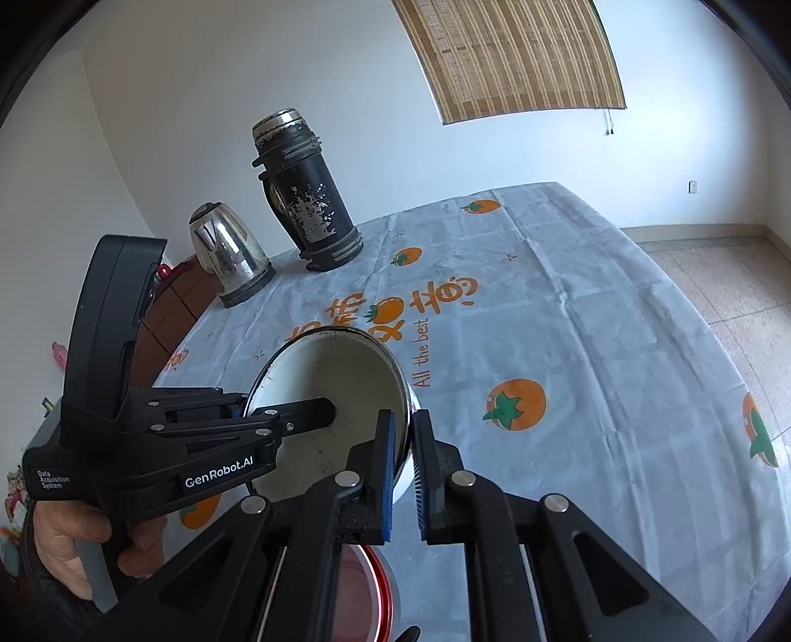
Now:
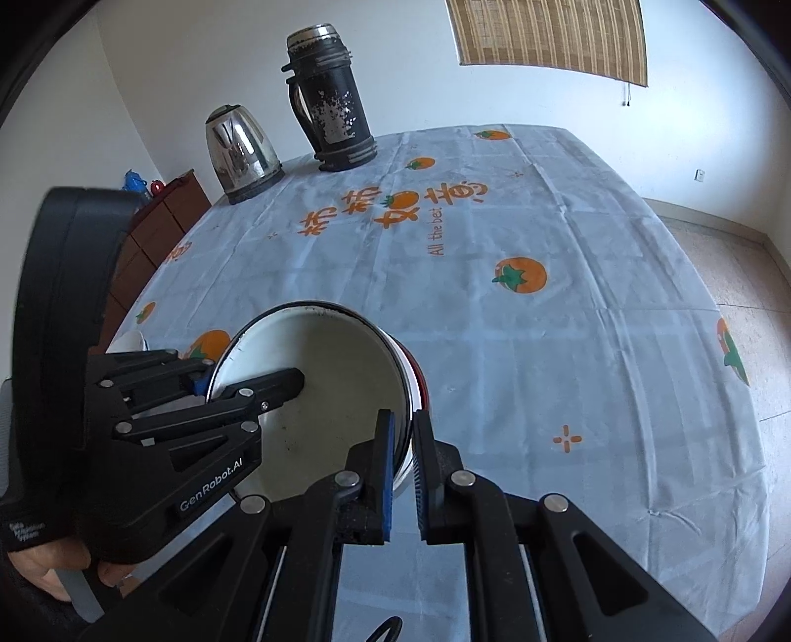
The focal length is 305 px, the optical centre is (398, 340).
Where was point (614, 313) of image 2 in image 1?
[624, 436]
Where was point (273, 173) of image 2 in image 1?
[263, 273]
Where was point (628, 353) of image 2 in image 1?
[639, 485]
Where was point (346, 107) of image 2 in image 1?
[322, 202]
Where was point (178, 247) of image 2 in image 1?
[177, 353]
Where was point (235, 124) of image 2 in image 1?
[217, 223]
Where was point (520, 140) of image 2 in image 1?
[510, 208]
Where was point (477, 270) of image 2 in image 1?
[467, 406]
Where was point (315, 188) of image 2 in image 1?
[302, 295]
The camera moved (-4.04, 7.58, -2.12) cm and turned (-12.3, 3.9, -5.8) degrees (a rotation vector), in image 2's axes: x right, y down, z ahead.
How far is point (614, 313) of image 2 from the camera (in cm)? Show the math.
Match in image 1: (624, 436)
Lens distortion: too large to triangulate
Depth by eye ≈ 22.9 cm
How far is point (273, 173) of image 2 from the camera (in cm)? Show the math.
Match in image 1: (263, 273)
Lens distortion: too large to triangulate
Depth by eye ≈ 61.0 cm
